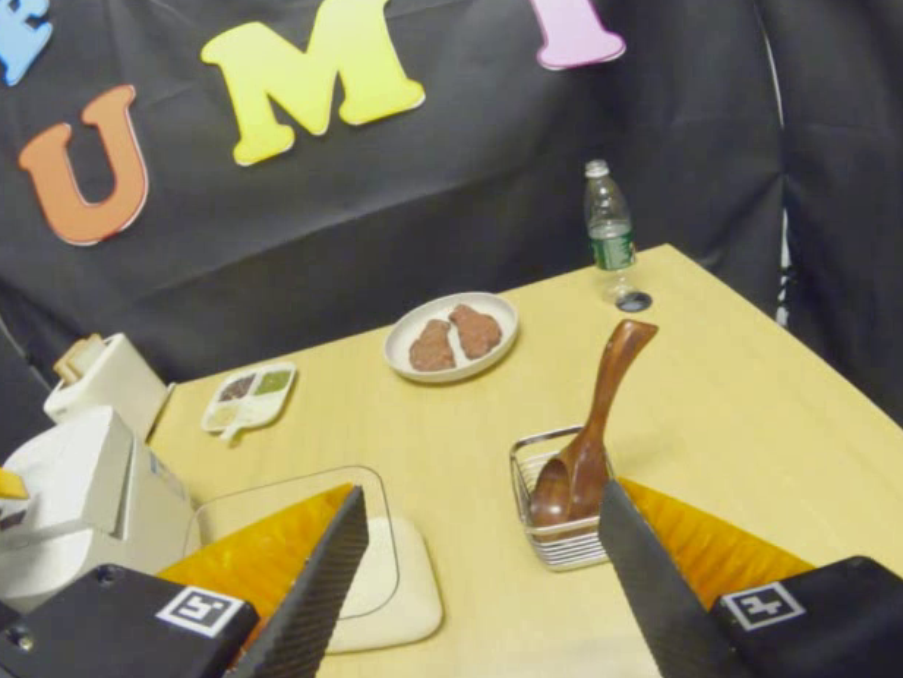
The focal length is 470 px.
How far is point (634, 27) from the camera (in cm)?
72.5
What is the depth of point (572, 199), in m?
0.86
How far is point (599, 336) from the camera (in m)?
0.62
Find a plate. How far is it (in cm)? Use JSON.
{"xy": [482, 302], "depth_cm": 74.7}
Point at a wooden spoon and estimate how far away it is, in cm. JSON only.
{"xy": [567, 495], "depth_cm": 33.8}
